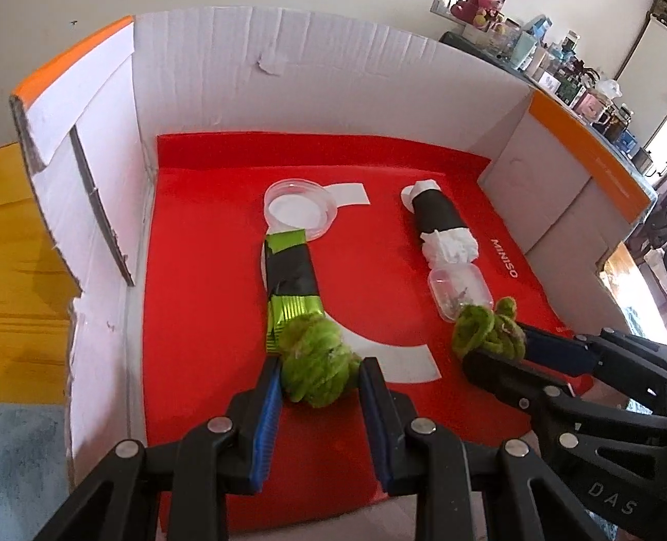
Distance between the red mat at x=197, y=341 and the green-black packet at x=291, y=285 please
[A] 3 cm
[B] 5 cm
B
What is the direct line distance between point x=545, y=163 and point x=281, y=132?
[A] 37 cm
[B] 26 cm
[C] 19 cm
C
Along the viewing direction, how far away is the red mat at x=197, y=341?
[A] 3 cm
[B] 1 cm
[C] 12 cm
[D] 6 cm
C
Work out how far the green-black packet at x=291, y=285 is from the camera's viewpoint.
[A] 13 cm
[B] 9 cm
A
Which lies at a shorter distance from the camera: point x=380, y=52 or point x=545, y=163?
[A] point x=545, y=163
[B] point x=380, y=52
B
